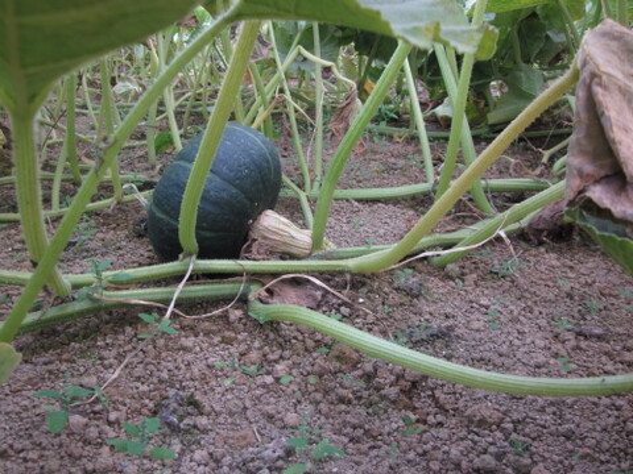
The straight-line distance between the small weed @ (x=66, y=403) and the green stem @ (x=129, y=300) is 14 cm.
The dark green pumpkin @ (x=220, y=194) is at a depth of 103 cm.
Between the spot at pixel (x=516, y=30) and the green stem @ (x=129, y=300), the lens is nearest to the green stem @ (x=129, y=300).
